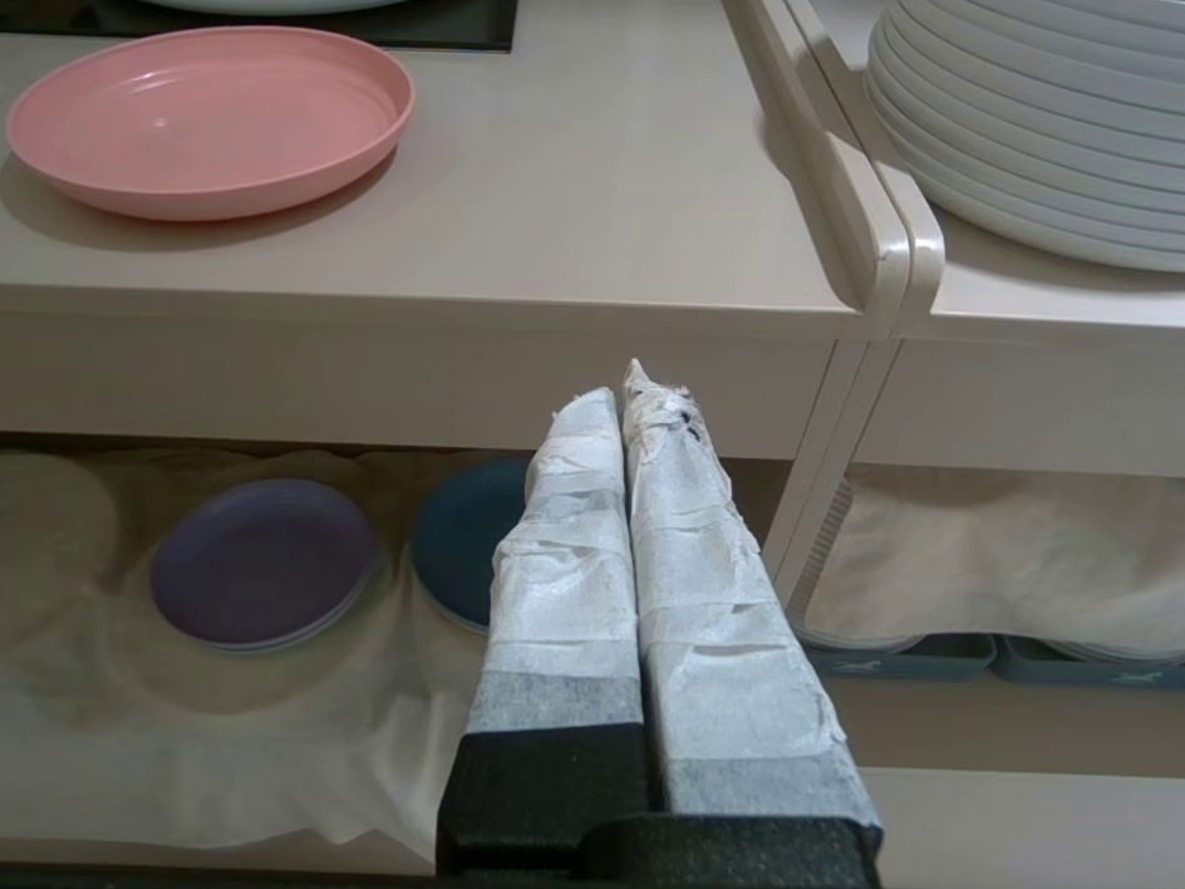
- What's the minimum gripper opening that fits around the purple plate @ (265, 563)?
- Roughly 7.5 inches
- Not the pixel distance, the real one: how far is the purple plate @ (265, 563) from the blue plate @ (462, 539)?
- Roughly 7.2 inches
- In this picture, how far from the camera is the blue plate @ (462, 539)?
- Roughly 29.6 inches
- What distance separates the purple plate @ (265, 563) from the camera?
- Roughly 29.4 inches
